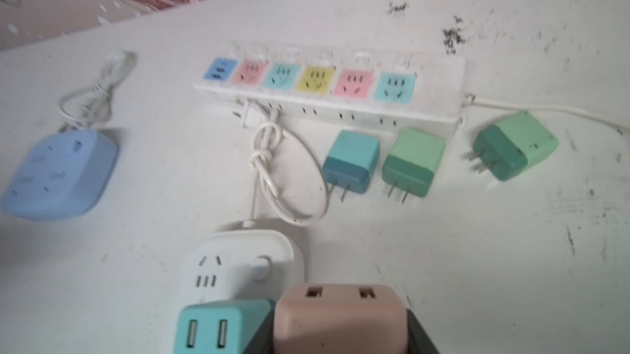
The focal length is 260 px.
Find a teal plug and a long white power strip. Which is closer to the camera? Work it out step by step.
Teal plug: at (351, 160), depth ≈ 22.6 cm
Long white power strip: at (332, 81), depth ≈ 26.7 cm
Comparison: 22.6 < 26.7
Closer: teal plug
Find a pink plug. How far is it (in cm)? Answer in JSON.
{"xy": [340, 343], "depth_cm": 7.6}
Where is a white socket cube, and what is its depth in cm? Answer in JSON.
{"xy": [244, 260], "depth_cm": 20.1}
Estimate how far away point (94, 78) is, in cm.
41.0
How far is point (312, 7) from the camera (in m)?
0.386
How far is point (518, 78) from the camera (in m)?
0.263
